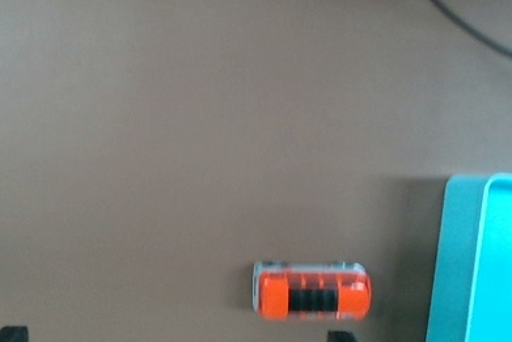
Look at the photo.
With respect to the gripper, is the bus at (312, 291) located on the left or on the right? Right
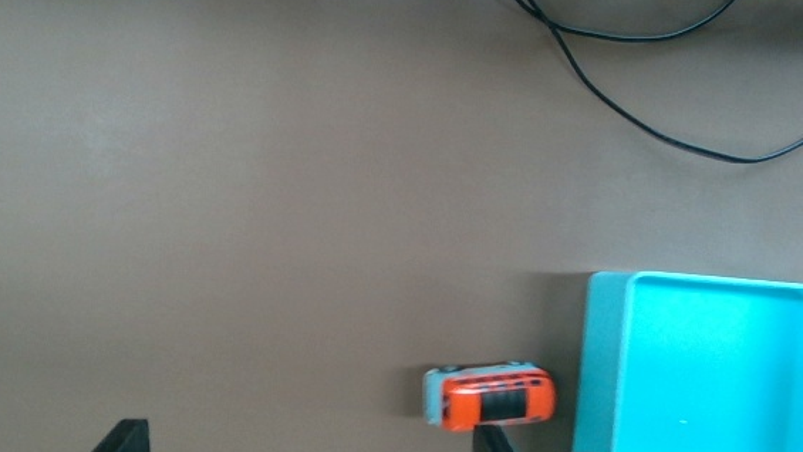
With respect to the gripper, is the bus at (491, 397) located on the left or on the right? Right
